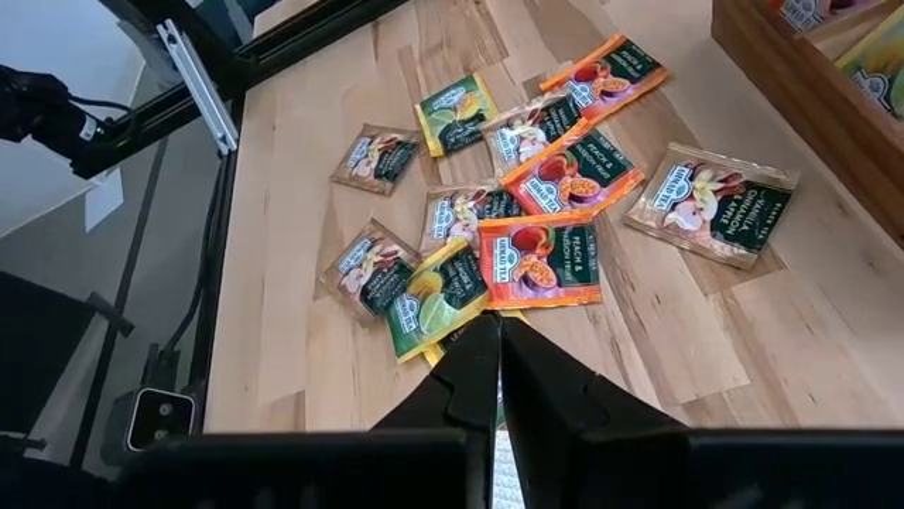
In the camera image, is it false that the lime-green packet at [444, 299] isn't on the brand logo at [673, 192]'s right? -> no
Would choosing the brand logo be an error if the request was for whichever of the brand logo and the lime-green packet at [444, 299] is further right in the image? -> no
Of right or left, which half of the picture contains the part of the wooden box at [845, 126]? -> right
